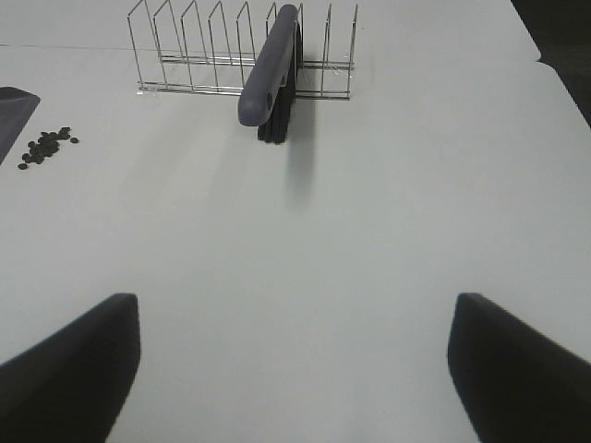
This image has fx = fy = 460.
**For point x=32, y=242 and point x=16, y=82, which is farther from the camera?**
point x=16, y=82

**How far is it from the brush at x=268, y=79 over to point x=16, y=82? Roughly is fine.**
about 45cm

**What distance is the brush at x=268, y=79 from the camera at? Roughly is fine.**
about 44cm

**How far off is point x=66, y=344 from whoever took this picture? Roughly is fine.**
about 9cm

**Please verify whether the lens is less than 110cm from point x=494, y=152. (yes/no)**
yes

**Is the camera more than 70cm away from point x=107, y=250? (yes/no)**
no

**Is point x=264, y=428 more distant from the camera than 19cm? (yes/no)**
yes

